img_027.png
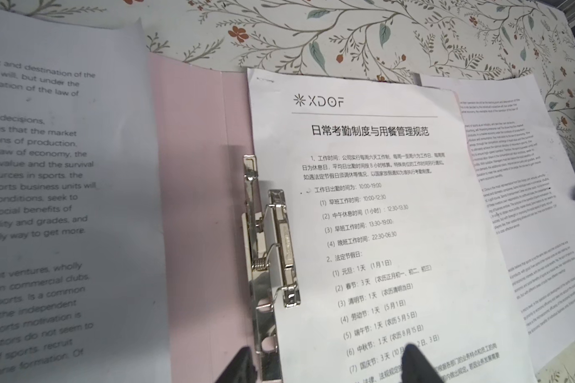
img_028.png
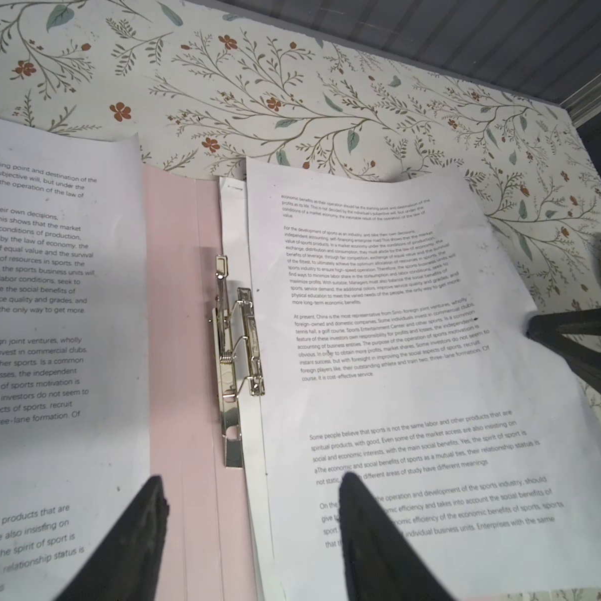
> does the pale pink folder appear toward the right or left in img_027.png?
Left
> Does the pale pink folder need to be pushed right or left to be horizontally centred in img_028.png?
Right
